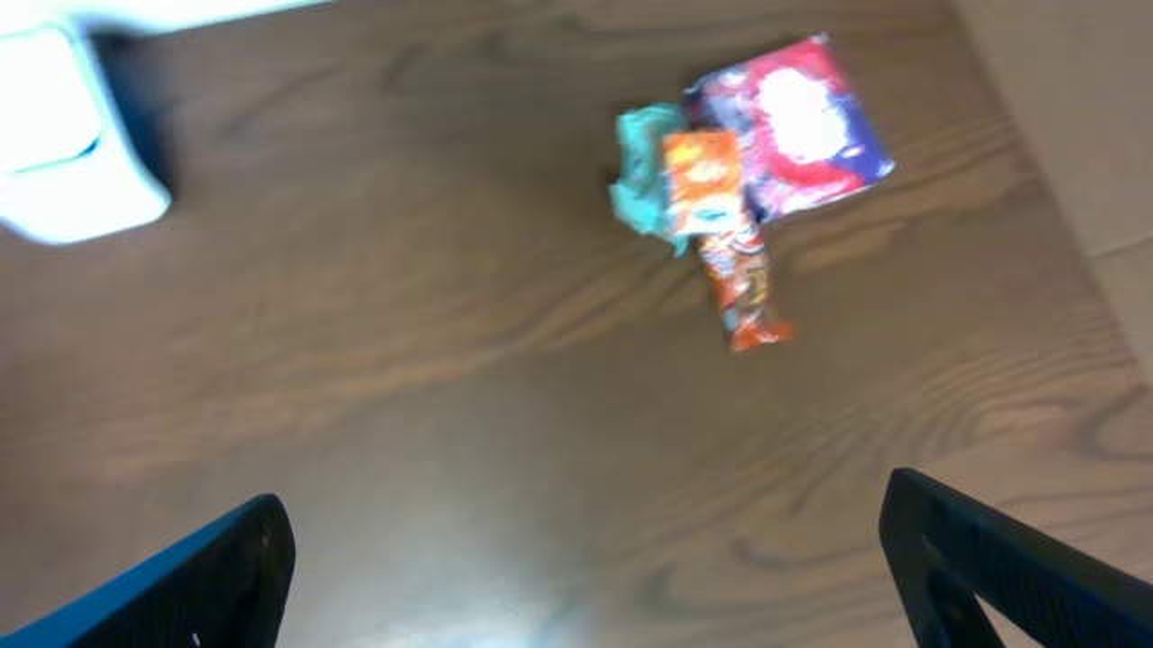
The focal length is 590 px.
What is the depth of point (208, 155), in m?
0.466
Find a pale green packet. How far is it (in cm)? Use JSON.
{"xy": [638, 191], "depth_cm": 45.9}
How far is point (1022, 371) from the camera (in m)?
0.500
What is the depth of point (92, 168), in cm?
39.2
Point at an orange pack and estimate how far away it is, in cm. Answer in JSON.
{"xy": [703, 153], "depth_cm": 43.0}
